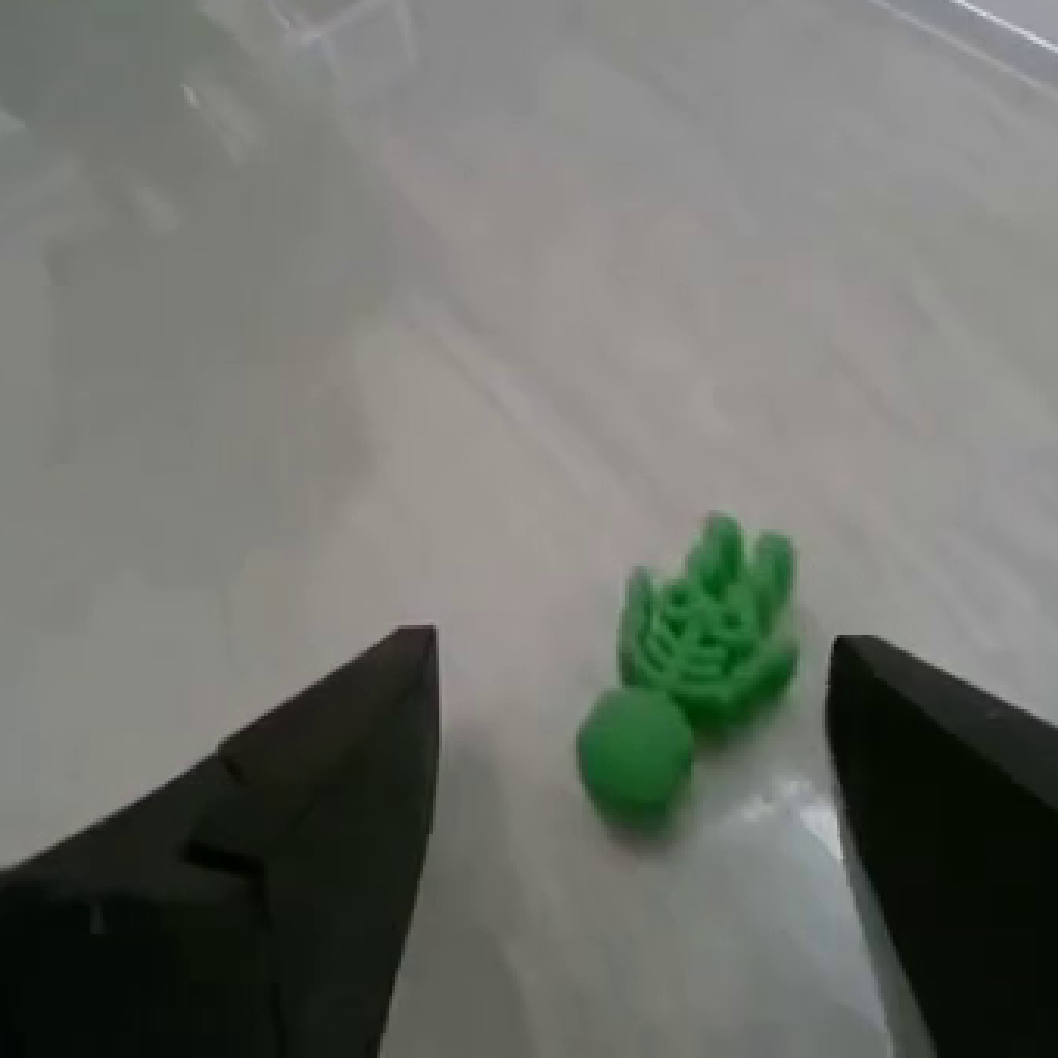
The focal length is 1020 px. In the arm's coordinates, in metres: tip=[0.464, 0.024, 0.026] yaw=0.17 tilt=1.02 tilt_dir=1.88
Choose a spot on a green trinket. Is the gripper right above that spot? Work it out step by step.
Green trinket: at (692, 655)
Going straight down, the gripper lands at: (648, 706)
Offset right in the image ≈ 0.006 m
Offset up in the image ≈ 0.005 m
Image right, in the arm's axes = (cos(yaw), sin(yaw)) = (cos(0.17), sin(0.17)) = (0.986, 0.169)
Image up, in the arm's axes = (-sin(yaw), cos(yaw)) = (-0.169, 0.986)
Move = offset right · image right + offset up · image up = 0.006 · (0.986, 0.169) + 0.005 · (-0.169, 0.986) = (0.005, 0.006) m
Target = tip + move = (0.464, 0.024) + (0.005, 0.006) = (0.469, 0.030) m
Length of the move = √(0.005² + 0.006²) = 0.008 m
Lined up (within 0.02 m)? 0.008 < 0.02, so yes
